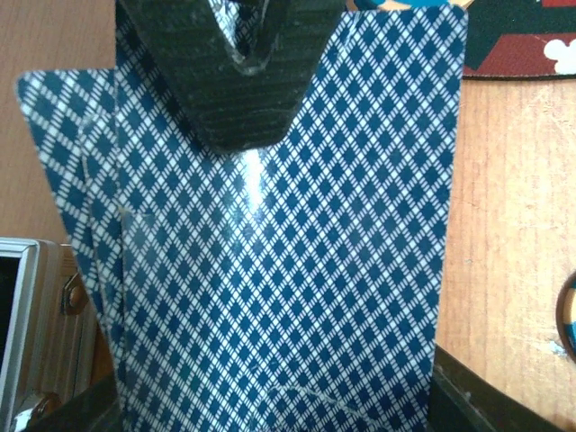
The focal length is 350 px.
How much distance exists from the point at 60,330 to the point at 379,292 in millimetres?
83

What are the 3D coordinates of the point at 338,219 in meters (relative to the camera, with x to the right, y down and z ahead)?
(0.009, 0.000, 0.062)

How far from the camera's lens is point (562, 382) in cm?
9.9

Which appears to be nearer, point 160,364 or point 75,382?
point 160,364

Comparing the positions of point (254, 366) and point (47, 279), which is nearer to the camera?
point (254, 366)

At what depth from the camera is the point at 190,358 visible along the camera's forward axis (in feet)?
0.201

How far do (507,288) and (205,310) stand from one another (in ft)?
0.302

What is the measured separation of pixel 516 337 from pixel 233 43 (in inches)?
4.30

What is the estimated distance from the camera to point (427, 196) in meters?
0.062

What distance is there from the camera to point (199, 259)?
60mm

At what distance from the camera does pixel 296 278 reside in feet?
0.204

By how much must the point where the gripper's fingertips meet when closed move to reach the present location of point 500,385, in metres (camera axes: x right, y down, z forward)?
(0.061, 0.014, 0.006)

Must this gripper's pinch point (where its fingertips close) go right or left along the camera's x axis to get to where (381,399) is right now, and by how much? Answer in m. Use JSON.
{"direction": "right", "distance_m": 0.017}

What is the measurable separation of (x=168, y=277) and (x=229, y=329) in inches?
0.56

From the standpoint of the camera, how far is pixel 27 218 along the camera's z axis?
121mm

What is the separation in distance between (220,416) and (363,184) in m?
0.050

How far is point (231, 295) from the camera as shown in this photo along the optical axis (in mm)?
62

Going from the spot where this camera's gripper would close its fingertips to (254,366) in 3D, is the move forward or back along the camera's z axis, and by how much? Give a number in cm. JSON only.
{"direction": "back", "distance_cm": 3.2}

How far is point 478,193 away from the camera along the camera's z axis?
0.110 metres

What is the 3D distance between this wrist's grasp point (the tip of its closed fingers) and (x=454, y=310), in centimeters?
5.1

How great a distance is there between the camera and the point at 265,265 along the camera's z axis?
6.2cm

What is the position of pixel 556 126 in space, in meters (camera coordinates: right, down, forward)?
(0.087, -0.029, 0.112)

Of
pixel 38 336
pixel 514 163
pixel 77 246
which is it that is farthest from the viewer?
pixel 514 163

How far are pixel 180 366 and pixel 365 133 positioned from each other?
52mm

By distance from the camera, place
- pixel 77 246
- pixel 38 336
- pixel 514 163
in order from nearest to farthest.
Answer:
pixel 77 246
pixel 38 336
pixel 514 163

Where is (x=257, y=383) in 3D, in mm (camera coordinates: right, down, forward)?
(-5, 30, 64)

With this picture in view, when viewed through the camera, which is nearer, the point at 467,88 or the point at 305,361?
the point at 305,361
